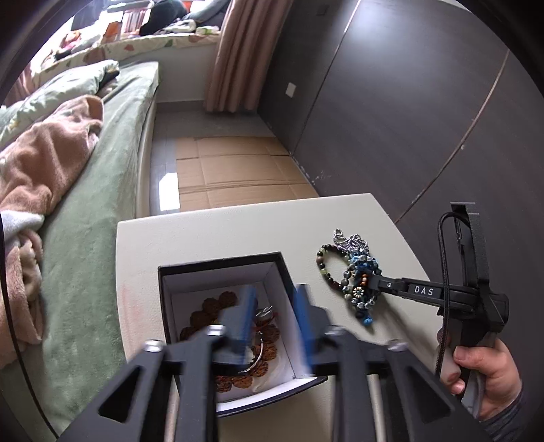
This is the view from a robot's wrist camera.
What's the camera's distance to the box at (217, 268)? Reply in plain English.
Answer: The box at (217, 268) appears at a camera distance of 16.2cm.
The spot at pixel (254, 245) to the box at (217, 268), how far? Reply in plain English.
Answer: Measured in 3D, the distance from the spot at pixel (254, 245) to the box at (217, 268) is 8.8cm.
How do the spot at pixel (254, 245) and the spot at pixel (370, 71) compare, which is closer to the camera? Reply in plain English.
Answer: Weighing the spot at pixel (254, 245) against the spot at pixel (370, 71) for camera distance, the nearer is the spot at pixel (254, 245).
